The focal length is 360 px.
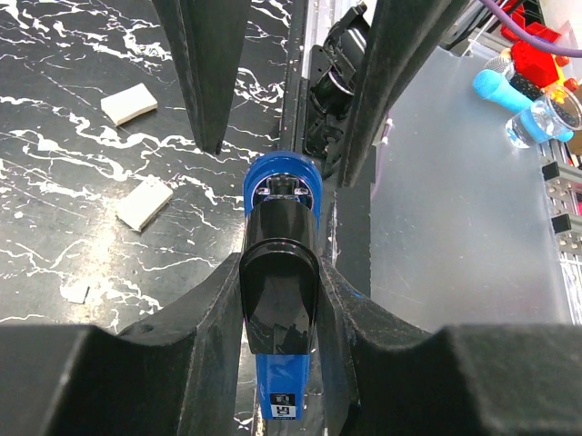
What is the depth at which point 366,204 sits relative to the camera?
497mm

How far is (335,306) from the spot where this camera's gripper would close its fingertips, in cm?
6.1

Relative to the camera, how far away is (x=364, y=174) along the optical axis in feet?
1.686

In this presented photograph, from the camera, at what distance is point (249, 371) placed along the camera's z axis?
2.99 inches

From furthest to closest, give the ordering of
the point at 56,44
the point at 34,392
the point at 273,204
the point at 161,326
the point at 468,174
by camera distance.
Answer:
1. the point at 468,174
2. the point at 56,44
3. the point at 273,204
4. the point at 161,326
5. the point at 34,392

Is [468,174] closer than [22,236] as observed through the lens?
No

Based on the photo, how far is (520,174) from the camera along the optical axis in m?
0.647

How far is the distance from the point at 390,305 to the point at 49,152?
0.435m

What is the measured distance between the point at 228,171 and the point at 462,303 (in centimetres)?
37.5

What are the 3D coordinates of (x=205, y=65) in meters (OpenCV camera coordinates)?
(-0.025, -0.049, 0.111)

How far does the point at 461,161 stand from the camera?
1.966ft

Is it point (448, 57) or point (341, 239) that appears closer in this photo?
point (341, 239)

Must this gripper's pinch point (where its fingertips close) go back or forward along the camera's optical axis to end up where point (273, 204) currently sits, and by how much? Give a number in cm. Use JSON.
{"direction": "back", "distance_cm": 2.0}

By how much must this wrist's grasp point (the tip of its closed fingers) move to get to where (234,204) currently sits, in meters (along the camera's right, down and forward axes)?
(-0.058, -0.037, 0.277)

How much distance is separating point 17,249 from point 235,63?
0.322m

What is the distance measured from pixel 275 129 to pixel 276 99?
1.95 inches

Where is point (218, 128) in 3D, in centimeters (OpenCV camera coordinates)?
(-2.4, -3.4, 13.2)

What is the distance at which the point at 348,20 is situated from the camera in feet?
1.299

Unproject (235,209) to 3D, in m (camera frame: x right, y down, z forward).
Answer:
(-0.059, -0.014, 0.425)

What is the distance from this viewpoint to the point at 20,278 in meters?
0.327

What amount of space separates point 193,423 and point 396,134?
57.8 cm

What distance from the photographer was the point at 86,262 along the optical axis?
35.1 centimetres

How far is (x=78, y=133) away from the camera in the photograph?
1.273 feet

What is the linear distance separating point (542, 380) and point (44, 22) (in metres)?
0.551

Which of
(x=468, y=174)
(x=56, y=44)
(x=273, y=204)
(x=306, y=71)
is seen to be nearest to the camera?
(x=273, y=204)

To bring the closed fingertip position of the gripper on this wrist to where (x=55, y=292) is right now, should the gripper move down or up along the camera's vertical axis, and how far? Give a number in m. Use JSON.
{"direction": "down", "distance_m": 0.050}

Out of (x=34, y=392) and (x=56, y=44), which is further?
(x=56, y=44)
